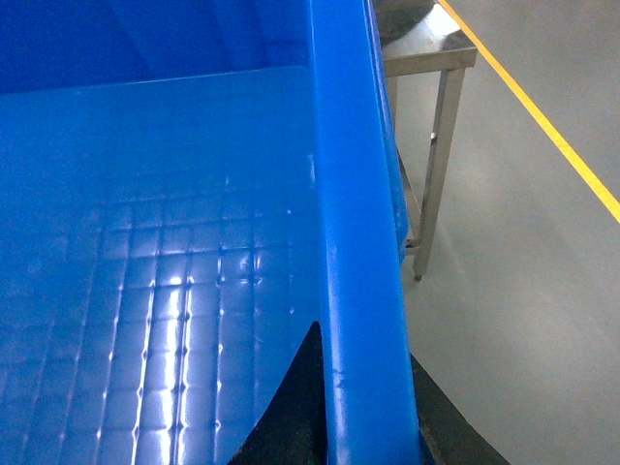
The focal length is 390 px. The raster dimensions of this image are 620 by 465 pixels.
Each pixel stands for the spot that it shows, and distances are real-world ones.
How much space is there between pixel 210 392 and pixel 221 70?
0.773 feet

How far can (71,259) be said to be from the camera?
25.9 cm

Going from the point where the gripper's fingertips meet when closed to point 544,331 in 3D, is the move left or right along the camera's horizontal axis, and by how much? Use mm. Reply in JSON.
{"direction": "right", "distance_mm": 711}

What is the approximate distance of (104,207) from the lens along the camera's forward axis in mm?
271

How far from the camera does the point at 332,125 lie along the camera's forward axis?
0.286 ft

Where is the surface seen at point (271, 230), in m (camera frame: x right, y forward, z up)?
(-0.029, 0.253, 0.006)

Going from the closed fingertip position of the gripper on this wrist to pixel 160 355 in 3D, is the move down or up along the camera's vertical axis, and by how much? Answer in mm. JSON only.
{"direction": "down", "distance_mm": 46}

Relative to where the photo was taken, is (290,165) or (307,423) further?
(290,165)

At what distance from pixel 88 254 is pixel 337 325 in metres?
0.245

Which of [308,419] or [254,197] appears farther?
[254,197]

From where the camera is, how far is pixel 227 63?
298 millimetres

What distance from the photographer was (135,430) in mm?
214

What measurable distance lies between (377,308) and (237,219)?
0.197 m

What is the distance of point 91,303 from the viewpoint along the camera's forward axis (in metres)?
0.247

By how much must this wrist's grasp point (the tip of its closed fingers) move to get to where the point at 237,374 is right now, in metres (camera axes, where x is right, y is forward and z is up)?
(-0.054, 0.119, -0.054)

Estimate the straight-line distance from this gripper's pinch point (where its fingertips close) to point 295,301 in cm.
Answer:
13.2

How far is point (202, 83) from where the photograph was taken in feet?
0.991

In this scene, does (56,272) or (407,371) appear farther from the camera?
(56,272)

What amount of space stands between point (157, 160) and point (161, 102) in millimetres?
52

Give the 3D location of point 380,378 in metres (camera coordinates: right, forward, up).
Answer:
(0.011, 0.066, -0.024)

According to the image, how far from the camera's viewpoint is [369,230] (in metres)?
0.078

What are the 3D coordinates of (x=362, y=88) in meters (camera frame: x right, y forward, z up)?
(0.011, 0.091, 0.036)

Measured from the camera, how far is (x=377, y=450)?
0.062 m

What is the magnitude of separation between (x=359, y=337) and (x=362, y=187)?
0.031m

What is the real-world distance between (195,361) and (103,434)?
0.203 feet
